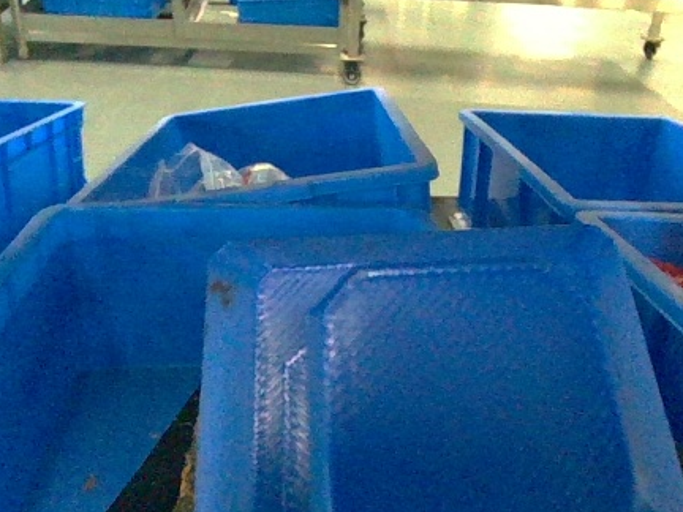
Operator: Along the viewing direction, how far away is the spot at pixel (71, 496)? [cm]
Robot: 44.0 cm.
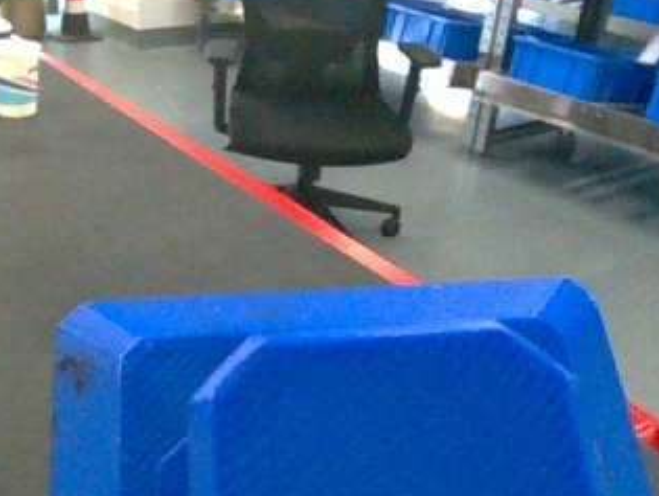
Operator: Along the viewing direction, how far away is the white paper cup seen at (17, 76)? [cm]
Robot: 104.1 cm.
